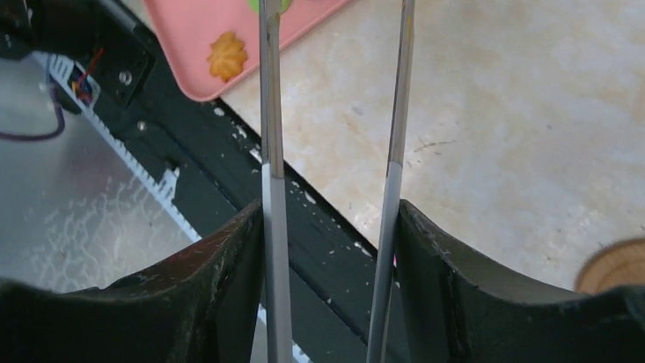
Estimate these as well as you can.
How far away does the yellow swirl cookie at (226, 58) sit from the point where this was shot in inches? Roughly is fine. Number only.
14
Does the yellow swirl cookie at (226, 58) stretch wider than 1.1 inches?
yes
